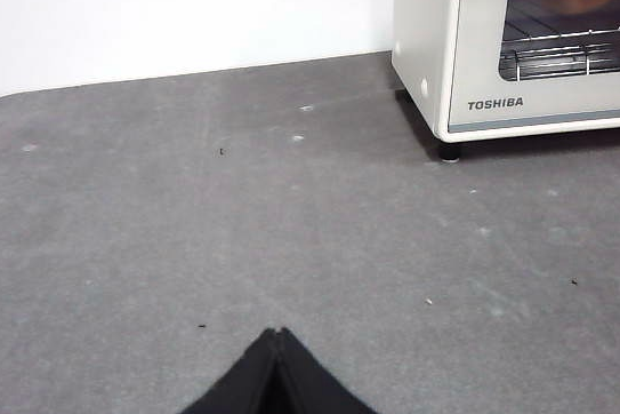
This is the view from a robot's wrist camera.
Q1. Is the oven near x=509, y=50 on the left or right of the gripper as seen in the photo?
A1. right

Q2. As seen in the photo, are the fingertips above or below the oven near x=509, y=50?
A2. below

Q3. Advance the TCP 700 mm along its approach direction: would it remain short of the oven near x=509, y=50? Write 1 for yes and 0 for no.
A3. 0

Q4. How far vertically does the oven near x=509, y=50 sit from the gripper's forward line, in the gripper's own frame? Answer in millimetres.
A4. up: 68

